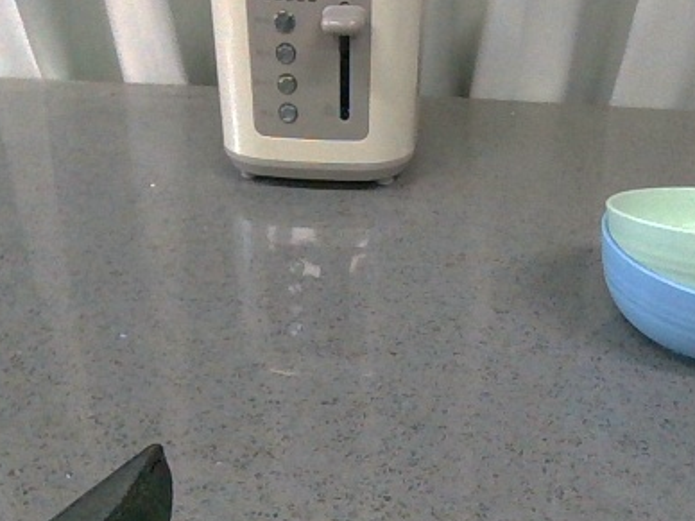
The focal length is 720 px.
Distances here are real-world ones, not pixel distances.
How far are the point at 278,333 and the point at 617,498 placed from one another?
19.3cm

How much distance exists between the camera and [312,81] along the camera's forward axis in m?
0.52

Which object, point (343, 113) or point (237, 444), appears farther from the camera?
point (343, 113)

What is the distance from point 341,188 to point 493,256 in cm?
15.2

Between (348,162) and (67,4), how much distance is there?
1.511ft

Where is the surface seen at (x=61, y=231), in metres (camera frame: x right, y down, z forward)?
(-0.193, -0.019, 0.501)

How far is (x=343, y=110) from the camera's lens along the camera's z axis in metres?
0.53

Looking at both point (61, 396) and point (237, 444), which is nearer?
point (237, 444)

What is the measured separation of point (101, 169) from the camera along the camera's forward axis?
608 mm

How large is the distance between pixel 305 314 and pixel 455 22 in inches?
19.65

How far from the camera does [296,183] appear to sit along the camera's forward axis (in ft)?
1.91

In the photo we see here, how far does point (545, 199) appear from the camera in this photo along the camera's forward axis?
560mm

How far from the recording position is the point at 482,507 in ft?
0.91

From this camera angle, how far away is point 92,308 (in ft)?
1.35

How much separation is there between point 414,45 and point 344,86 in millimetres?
58

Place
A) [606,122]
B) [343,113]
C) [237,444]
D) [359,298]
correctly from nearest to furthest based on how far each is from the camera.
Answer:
[237,444], [359,298], [343,113], [606,122]

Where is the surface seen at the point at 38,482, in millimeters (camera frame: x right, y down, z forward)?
(-125, 90, 291)

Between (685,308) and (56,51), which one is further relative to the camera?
(56,51)

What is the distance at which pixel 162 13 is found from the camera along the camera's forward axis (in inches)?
31.29

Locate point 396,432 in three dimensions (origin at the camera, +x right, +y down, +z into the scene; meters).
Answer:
(0.022, 0.078, 0.317)

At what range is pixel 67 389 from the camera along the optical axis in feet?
1.14

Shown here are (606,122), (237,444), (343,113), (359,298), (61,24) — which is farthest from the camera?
(61,24)

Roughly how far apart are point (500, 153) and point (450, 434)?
1.298 feet
